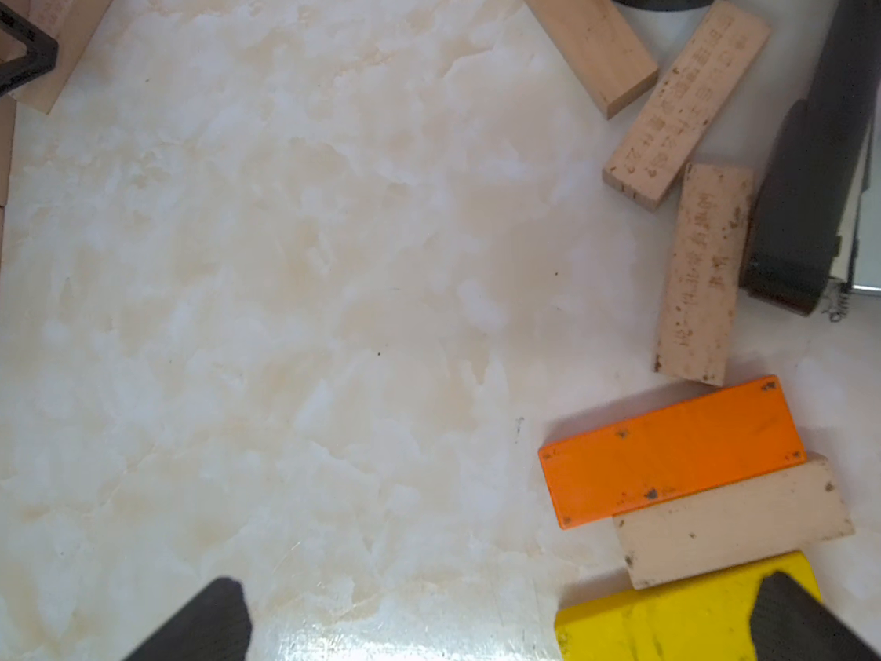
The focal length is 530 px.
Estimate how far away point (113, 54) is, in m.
0.287
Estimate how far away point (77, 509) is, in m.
0.262
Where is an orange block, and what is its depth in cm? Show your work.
Position in the image: (724, 436)
Edges: (548, 487), (791, 418)
Apparent size = sqrt((791 - 548)^2 + (487 - 418)^2) = 253 px
True size: about 8.9 cm
Distance from the camera = focal length * true size / apparent size = 530 * 8.9 / 253 = 18.6 cm
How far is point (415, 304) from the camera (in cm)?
23.3
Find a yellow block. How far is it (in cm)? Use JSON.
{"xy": [646, 643], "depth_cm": 18.5}
